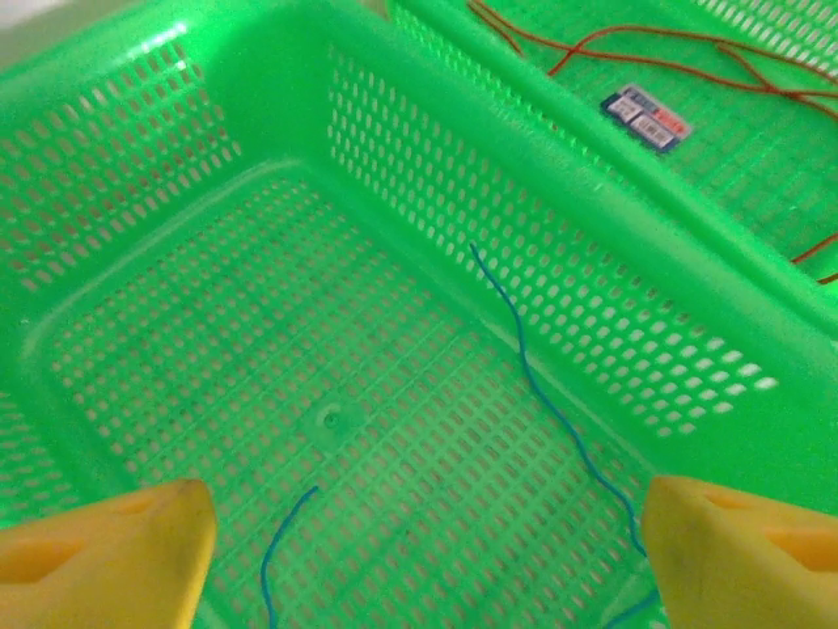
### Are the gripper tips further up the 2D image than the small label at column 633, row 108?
no

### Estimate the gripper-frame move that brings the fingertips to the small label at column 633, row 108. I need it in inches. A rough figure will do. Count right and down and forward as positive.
[5, -2, 12]

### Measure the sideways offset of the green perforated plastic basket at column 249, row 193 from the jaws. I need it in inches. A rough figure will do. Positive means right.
-4

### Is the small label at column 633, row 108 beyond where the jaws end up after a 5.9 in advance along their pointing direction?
yes

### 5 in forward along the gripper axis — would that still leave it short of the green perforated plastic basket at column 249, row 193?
yes

